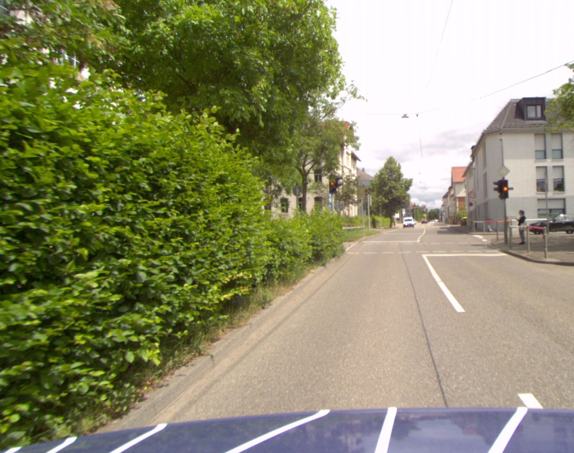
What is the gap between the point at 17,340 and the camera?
2607 millimetres

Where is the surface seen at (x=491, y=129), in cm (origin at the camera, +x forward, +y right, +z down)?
(2995, 1776, -854)

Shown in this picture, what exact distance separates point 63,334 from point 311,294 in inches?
242

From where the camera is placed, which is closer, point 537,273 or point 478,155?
point 537,273

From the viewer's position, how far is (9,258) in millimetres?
2533

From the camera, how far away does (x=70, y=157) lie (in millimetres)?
2754

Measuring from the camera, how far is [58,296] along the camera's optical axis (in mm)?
2722

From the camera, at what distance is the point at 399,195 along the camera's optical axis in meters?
54.6

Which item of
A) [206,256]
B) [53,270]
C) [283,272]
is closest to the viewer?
[53,270]

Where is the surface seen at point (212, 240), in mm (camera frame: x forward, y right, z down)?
(4588, -719, 146)

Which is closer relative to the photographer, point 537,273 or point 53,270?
point 53,270

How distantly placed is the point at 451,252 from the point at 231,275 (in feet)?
41.5

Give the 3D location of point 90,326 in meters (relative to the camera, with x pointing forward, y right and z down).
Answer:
(3.08, -1.23, 0.66)

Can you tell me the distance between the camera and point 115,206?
330 centimetres

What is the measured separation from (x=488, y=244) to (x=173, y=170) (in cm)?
1771

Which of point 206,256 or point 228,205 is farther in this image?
point 228,205

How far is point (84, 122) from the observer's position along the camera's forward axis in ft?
11.1

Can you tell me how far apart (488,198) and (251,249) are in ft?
104

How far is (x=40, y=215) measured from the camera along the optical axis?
259cm

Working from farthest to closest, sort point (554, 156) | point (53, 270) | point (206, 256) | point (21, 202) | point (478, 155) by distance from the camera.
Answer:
point (478, 155), point (554, 156), point (206, 256), point (53, 270), point (21, 202)

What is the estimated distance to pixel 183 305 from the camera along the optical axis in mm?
4326

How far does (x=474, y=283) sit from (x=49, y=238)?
8020 mm

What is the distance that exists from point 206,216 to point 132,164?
5.19 feet
